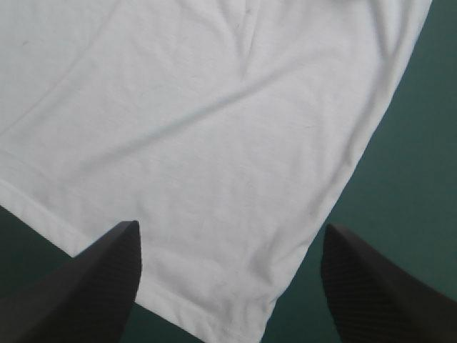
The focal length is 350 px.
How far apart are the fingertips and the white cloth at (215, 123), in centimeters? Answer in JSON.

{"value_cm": 19.6}

